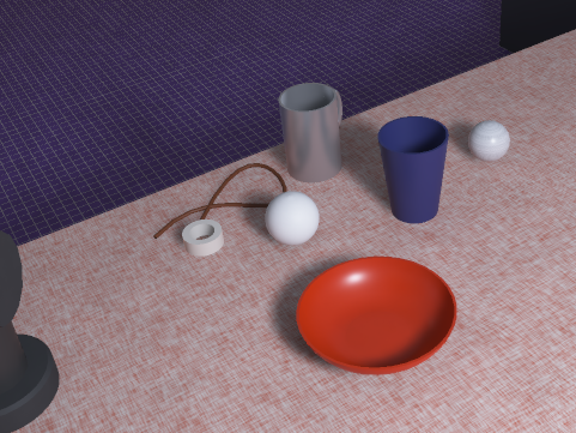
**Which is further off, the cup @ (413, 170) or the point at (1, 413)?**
cup @ (413, 170)

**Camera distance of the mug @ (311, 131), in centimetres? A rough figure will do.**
113

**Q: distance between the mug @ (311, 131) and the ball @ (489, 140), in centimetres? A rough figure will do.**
24

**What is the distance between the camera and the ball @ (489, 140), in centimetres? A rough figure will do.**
114

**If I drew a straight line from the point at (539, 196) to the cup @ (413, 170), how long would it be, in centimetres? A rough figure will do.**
20

